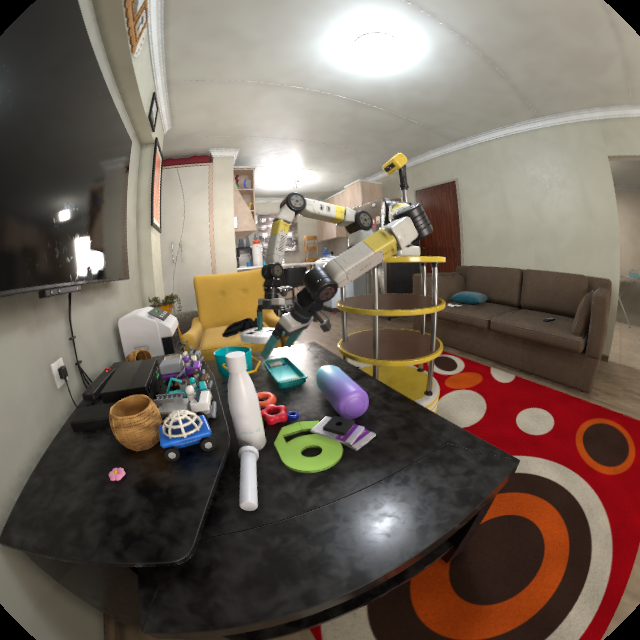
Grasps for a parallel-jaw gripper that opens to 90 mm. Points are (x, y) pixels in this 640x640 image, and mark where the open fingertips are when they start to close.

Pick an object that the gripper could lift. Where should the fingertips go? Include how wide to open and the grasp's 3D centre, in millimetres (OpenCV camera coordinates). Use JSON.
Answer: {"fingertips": [[238, 482], [262, 480]], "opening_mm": 54, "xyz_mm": [-146, 340, 455]}

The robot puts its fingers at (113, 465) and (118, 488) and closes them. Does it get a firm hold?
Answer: Yes

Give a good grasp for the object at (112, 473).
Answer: [[110, 467], [126, 484]]

